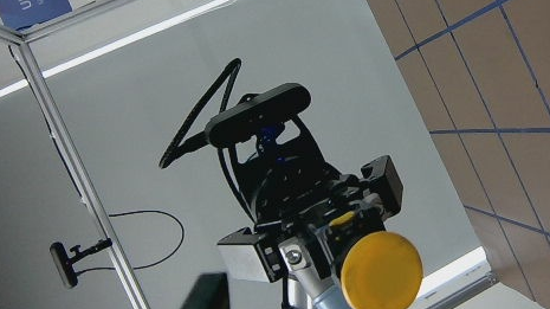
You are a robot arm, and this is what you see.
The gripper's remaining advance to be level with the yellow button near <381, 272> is 8 centimetres.
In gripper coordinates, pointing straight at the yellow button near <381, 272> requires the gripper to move down.
